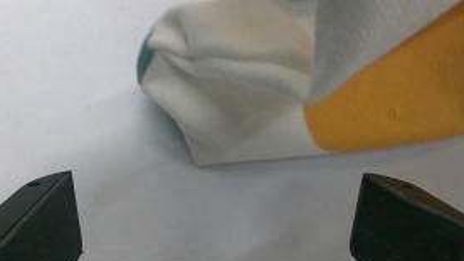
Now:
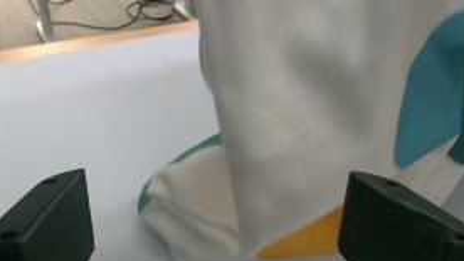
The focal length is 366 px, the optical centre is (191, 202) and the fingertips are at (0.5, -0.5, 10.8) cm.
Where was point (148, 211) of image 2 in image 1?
[153, 78]
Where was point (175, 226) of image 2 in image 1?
[194, 99]
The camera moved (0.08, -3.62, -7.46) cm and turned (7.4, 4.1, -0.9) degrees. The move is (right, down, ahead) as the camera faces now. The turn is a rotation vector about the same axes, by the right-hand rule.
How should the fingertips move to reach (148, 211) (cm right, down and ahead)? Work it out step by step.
Match in image 1: (153, 78)
Lens distortion: small
Without the rotation = (153, 78) rotated by (-7.4, -4.1, 0.9) degrees = (130, 127)
Disparity in y = 127 − 211 = -84 px
Pixels from centre = 127 − 202 = -75 px
Depth = (focal length × move down − pixels from centre × move ahead) ÷ disparity = (366 × (-3.62) − (-75) × (-7.46)) ÷ (-84) = (-1324.92 − 559.5) ÷ (-84) = -1884.42 ÷ (-84) = 22.4 cm
Right of the camera = (x − centre x) × depth ÷ focal length = (148 − 191) × 22.4 ÷ 366 = -2.6 cm
Down from the camera = (y − centre y) × depth ÷ focal length = (211 − 202) × 22.4 ÷ 366 = 0.6 cm
Offset = (right, down, depth) − fingertips = (-2.6, 0.6, 22.4) − (0.5, -0.5, 10.8) = (-3.1, 1.1, 11.6) cm
Is that point where the fingertips would close? no
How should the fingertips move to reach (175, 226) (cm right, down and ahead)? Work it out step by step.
Match in image 1: (194, 99)
Lens distortion: small
Without the rotation = (194, 99) rotated by (-7.4, -4.1, 0.9) degrees = (169, 148)
Disparity in y = 148 − 226 = -78 px
Pixels from centre = 148 − 202 = -54 px
Depth = (focal length × move down − pixels from centre × move ahead) ÷ disparity = (366 × (-3.62) − (-54) × (-7.46)) ÷ (-78) = (-1324.92 − 402.84) ÷ (-78) = -1727.76 ÷ (-78) = 22.2 cm
Right of the camera = (x − centre x) × depth ÷ focal length = (175 − 191) × 22.2 ÷ 366 = -1.0 cm
Down from the camera = (y − centre y) × depth ÷ focal length = (226 − 202) × 22.2 ÷ 366 = 1.5 cm
Offset = (right, down, depth) − fingertips = (-1.0, 1.5, 22.2) − (0.5, -0.5, 10.8) = (-1.5, 2.0, 11.4) cm
Is that point where the fingertips would close? no
